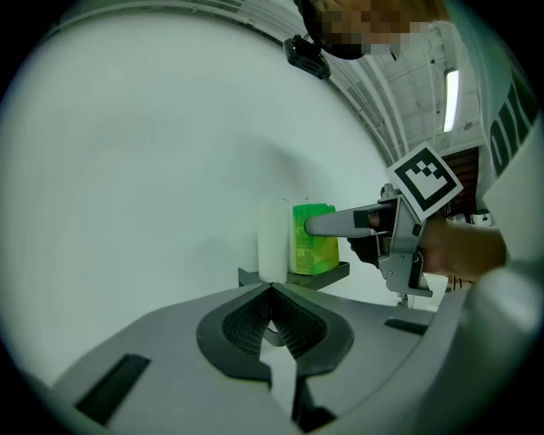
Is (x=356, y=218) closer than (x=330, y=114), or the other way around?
(x=356, y=218)

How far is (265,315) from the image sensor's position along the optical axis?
0.093 meters

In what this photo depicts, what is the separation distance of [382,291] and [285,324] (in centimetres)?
98.4

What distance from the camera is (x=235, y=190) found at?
20.3 cm

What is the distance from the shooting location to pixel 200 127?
17.9 cm

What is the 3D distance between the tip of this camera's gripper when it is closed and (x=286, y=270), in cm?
4.4

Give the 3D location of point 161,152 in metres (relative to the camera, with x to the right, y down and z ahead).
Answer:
(-0.165, -0.099, 0.144)

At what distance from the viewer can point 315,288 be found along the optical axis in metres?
0.141

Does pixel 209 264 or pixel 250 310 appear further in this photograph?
pixel 209 264

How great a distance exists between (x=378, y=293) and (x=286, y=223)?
851mm

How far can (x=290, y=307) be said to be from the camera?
3.03 inches

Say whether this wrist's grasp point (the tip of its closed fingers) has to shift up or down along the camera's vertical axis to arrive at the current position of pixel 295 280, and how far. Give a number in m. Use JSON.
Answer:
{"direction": "down", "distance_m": 0.026}

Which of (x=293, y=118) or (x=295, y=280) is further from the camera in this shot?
(x=293, y=118)

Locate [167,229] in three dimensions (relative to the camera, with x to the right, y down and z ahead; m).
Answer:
(-0.139, 0.015, 0.142)

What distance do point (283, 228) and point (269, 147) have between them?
198mm

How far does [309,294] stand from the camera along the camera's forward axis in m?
0.082

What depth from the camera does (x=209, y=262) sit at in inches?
6.50

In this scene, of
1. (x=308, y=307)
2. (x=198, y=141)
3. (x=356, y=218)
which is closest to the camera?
(x=308, y=307)

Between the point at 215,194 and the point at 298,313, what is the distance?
182 mm

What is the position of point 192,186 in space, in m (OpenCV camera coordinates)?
(-0.116, -0.047, 0.166)

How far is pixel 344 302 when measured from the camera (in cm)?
6.4

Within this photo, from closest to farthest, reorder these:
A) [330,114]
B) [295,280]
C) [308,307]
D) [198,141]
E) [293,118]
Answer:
1. [308,307]
2. [295,280]
3. [198,141]
4. [293,118]
5. [330,114]

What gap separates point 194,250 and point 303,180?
266 millimetres

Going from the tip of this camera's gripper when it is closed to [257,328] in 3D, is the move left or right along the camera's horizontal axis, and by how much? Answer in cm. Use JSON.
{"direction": "left", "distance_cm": 2.0}

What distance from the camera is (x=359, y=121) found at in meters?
1.069

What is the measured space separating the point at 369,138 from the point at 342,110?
75.0 centimetres

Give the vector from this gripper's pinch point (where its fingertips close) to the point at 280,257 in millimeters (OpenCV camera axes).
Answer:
(2, -8, 35)
